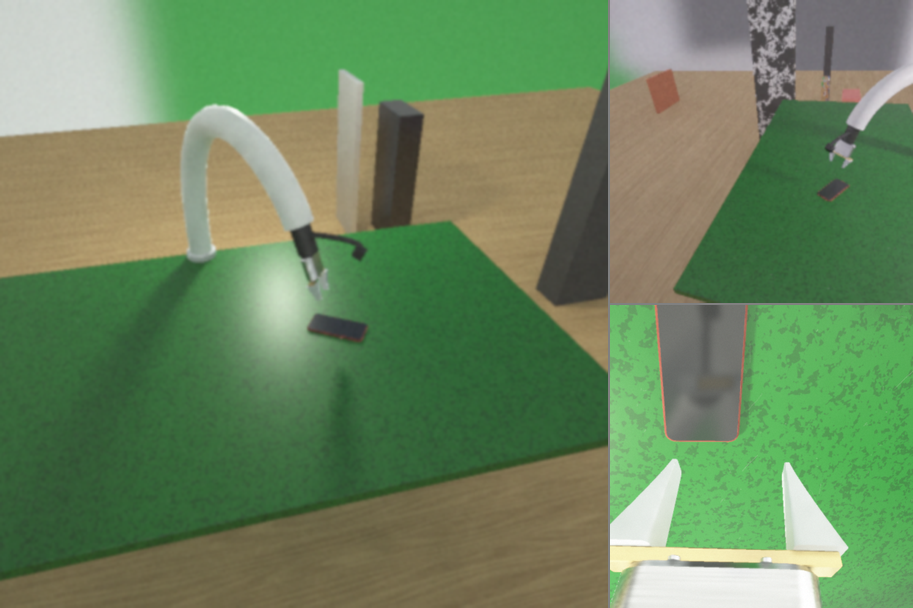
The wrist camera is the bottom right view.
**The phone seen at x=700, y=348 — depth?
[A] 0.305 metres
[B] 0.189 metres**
B

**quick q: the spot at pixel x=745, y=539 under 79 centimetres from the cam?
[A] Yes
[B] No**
A

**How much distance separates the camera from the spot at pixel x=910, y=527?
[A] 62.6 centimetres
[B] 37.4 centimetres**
B

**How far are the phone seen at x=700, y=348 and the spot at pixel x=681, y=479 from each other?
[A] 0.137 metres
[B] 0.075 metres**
A

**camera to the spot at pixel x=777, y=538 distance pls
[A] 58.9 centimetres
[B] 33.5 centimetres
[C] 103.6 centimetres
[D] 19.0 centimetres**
B

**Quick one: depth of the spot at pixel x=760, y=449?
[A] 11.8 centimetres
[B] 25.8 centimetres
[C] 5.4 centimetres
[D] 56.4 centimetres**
B

